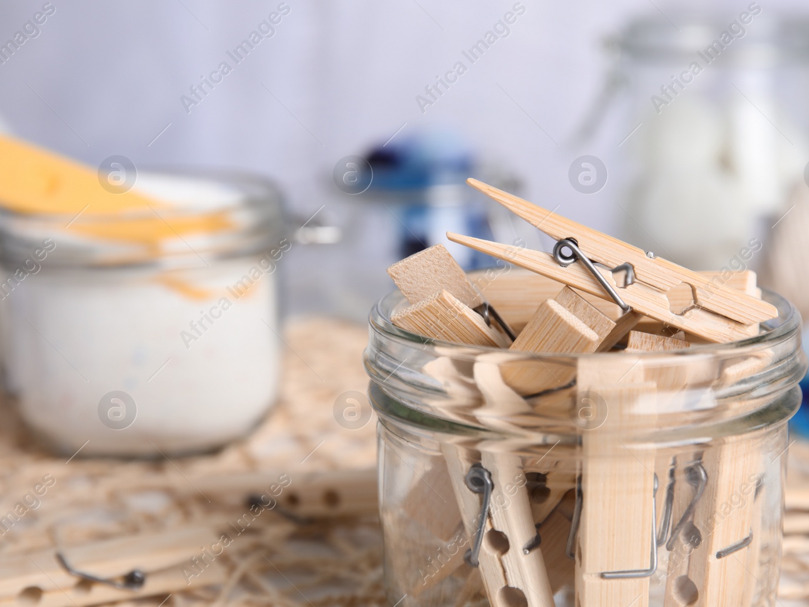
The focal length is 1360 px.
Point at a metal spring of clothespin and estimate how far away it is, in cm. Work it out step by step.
Position in the image: (486, 489)
Edges: (475, 567), (481, 465)
Size in pixels = √((481 − 475)² + (567 − 465)²) = 102 px
Actual size ≈ 2.1 cm
Depth = focal length × actual size ÷ size in pixels = 1360 × 2.1 ÷ 102 = 28.0 cm
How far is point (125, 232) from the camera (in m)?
0.41
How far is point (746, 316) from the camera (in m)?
0.29
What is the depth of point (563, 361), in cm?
26.5
